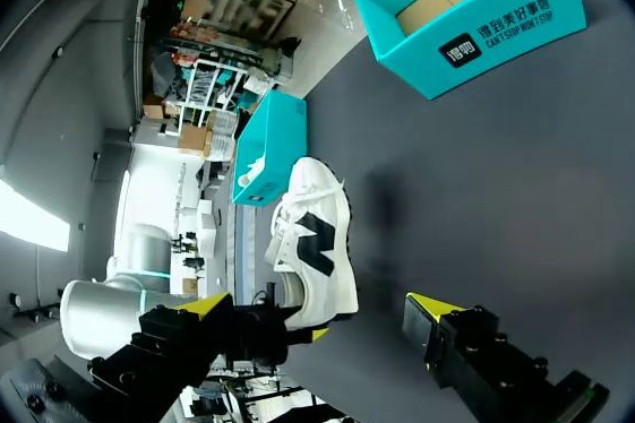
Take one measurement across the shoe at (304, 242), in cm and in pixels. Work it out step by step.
Physical size ≈ 12.2 cm
Opposite edges: (270, 245), (346, 239)
Apparent size = √((346 - 270)² + (245 - 239)²) = 76 px
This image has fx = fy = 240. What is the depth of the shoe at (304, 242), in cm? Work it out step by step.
Depth = focal length · physical size / apparent size = 240 · 12.2 / 76 = 38.5 cm
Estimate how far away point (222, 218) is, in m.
1.822
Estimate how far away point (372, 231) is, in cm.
46.1
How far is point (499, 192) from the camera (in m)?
0.259
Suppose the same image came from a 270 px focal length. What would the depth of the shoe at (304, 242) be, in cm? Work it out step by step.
Depth = focal length · physical size / apparent size = 270 · 12.2 / 76 = 43.3 cm
